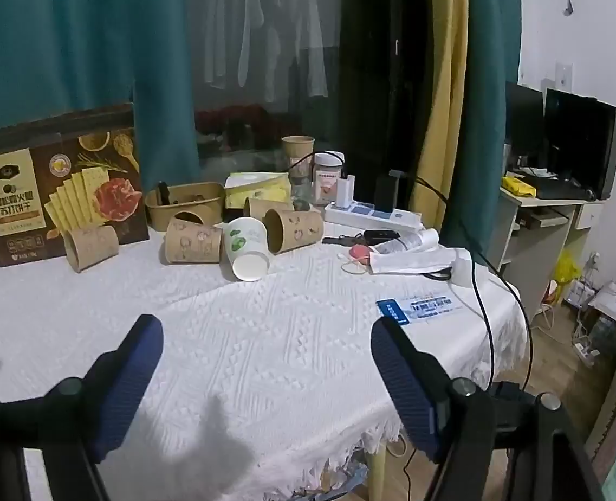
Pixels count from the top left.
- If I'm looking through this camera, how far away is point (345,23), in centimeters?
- Depth: 110.5cm.
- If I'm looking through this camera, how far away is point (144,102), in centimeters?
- Depth: 55.7cm.
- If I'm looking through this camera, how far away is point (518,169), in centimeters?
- Depth: 130.3cm.
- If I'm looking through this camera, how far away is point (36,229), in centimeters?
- Depth: 45.5cm.
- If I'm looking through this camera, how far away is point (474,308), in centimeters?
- Depth: 43.4cm.
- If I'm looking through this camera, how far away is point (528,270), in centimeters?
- Depth: 132.3cm.
